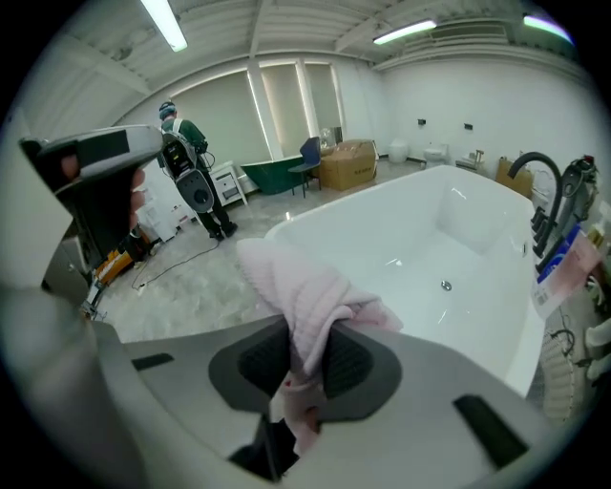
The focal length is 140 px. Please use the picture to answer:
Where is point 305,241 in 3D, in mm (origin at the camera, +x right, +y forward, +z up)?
(-20, 547, 16)

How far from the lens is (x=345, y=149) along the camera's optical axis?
7.023 feet

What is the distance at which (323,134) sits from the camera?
306.0cm

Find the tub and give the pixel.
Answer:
(458,221)

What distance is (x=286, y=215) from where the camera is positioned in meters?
1.911

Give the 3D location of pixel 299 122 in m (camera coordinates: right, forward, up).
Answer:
(-0.252, 2.719, 2.817)

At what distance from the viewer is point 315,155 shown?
2040 millimetres

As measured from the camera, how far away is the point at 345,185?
217.6cm

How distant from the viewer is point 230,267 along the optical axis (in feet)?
4.336

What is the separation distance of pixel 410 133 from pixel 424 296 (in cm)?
455.4

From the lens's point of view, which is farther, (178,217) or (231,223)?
(178,217)

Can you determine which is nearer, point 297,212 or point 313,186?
point 297,212

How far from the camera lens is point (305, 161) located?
2293 millimetres

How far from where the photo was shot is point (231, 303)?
1.006 meters

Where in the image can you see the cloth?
[297,287]

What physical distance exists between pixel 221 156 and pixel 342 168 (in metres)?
2.435

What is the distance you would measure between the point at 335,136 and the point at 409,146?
2095 millimetres

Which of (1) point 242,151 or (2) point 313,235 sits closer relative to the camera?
(2) point 313,235

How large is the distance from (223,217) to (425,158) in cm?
401.1
